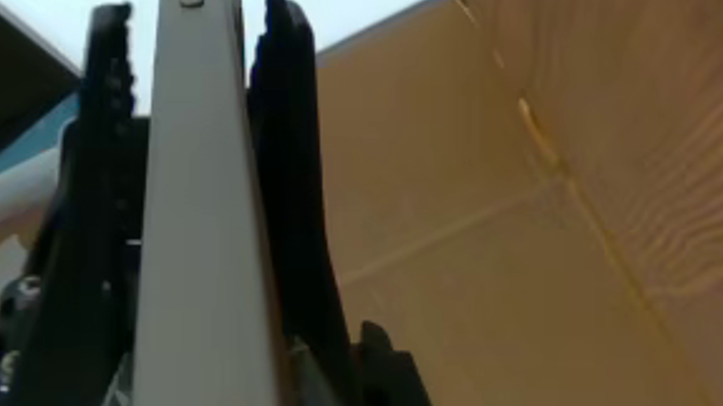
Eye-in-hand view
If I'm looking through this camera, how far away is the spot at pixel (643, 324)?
77.0 centimetres
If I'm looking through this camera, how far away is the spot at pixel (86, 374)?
12.1 centimetres
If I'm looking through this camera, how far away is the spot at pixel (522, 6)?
66.8 centimetres
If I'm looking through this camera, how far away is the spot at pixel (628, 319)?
77.1 centimetres
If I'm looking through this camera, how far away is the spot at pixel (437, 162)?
80.5 centimetres
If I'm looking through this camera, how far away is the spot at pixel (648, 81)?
51.7 centimetres
